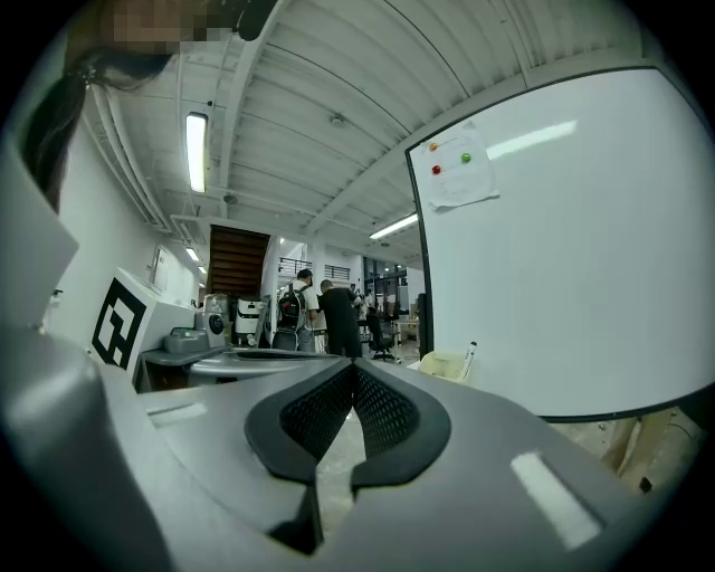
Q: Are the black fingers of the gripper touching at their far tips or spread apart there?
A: The far tips of the gripper fingers are touching.
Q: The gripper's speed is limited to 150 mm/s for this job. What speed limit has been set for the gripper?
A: The gripper's speed limit is 150 mm/s.
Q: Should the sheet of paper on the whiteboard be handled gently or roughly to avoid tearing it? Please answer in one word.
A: Gently
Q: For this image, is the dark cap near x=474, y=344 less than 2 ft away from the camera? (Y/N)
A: Y
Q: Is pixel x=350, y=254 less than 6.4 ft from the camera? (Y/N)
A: N
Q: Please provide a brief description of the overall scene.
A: The photo shows a bright indoor workspace with a white ceiling and tube-shaped lights, viewed through a wide-angle lens above a gripper. A large whiteboard stands on the right, while people are visible in the background. A box bearing a black and white square marker is on the left.
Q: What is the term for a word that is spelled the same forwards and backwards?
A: A palindrome
